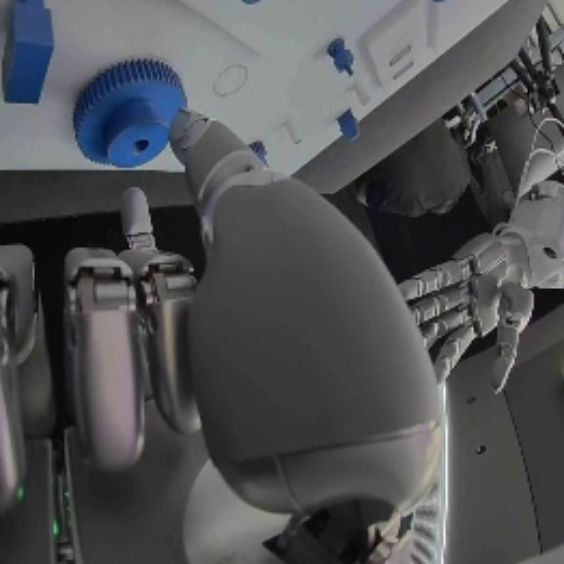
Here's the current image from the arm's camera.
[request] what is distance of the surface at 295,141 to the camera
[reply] ~24.5 cm.
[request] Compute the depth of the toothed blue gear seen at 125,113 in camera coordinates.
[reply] ~10.2 cm.
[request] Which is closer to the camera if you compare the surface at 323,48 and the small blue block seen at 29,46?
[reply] The small blue block seen at 29,46.
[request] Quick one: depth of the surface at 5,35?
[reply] ~4.9 cm.
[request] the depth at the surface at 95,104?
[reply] ~9.1 cm.
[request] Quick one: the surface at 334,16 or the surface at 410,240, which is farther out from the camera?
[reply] The surface at 410,240.
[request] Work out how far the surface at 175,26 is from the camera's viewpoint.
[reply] ~9.2 cm.
